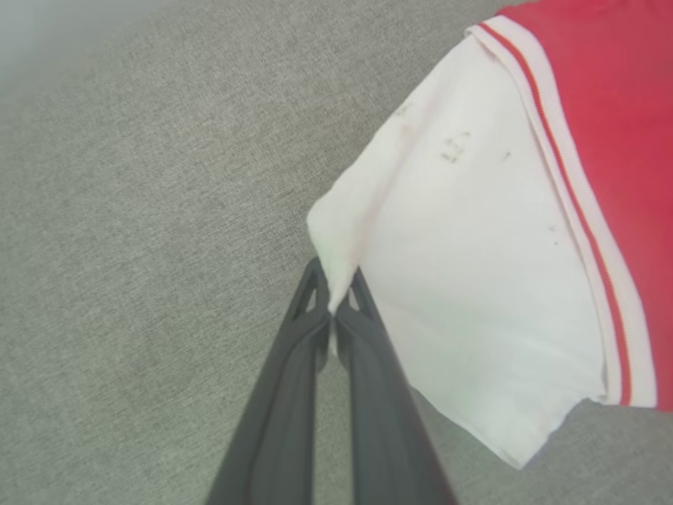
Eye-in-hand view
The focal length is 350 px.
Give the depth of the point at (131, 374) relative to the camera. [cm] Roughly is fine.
About 15 cm from the camera.

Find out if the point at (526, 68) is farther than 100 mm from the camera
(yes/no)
yes

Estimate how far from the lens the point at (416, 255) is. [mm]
Around 142 mm.

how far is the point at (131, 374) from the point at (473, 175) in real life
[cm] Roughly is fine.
Looks like 17 cm.

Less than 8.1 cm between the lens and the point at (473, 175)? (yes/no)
no

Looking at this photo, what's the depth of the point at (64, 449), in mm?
Around 152 mm.

